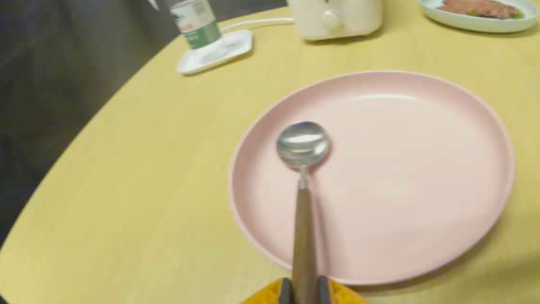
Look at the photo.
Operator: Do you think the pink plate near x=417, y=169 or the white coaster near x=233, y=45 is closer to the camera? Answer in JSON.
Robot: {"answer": "pink plate"}
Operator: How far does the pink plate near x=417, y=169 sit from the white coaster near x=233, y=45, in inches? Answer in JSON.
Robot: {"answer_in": 18.1}
